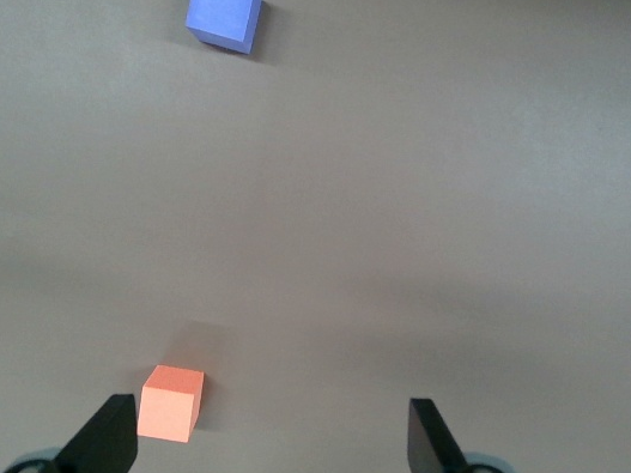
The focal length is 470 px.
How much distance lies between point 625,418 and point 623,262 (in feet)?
0.709

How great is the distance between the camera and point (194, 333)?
0.578 m

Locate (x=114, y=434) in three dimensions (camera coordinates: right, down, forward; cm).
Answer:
(-5.8, 5.7, 13.1)

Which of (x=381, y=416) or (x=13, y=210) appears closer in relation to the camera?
(x=13, y=210)

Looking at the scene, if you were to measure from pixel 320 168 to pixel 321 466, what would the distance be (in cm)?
39.5

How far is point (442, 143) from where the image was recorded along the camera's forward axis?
1.796 ft

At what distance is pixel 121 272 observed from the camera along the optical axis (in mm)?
560

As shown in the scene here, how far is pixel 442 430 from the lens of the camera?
0.124m

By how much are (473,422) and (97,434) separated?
1.942 feet

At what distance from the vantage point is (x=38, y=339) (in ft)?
1.874

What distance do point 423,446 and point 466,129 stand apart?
477mm

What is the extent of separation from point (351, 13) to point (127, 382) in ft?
1.720

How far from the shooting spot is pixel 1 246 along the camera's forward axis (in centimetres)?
54.8

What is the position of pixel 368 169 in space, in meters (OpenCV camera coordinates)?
(0.062, -0.079, 0.550)

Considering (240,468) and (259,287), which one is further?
(240,468)

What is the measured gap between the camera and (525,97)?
542 mm

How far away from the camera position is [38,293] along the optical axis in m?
0.561

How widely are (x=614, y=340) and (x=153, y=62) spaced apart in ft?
2.179

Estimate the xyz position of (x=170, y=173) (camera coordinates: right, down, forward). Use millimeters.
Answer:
(-170, -75, 541)

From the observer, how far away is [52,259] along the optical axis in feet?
1.817

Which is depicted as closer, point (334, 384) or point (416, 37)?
point (416, 37)
